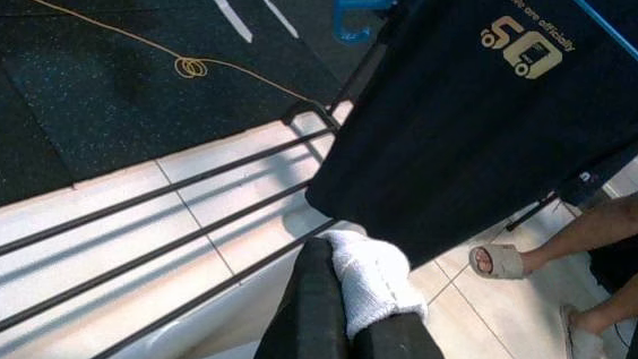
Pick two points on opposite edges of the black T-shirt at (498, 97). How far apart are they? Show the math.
Real span ≈ 47.7 cm
Opposite edges: (381, 30), (621, 167)
Span in pixels = √((621 − 381)² + (167 − 30)²) = 276 px
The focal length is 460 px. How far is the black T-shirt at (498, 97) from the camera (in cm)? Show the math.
Distance = focal length × real span / span in pixels = 460 × 47.7 / 276 = 79.5 cm
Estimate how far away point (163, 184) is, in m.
0.985
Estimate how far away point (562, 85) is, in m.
0.681
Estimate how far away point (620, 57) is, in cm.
63.1
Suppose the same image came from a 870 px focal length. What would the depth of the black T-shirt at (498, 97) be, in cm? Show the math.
Distance = focal length × real span / span in pixels = 870 × 47.7 / 276 = 150.4 cm
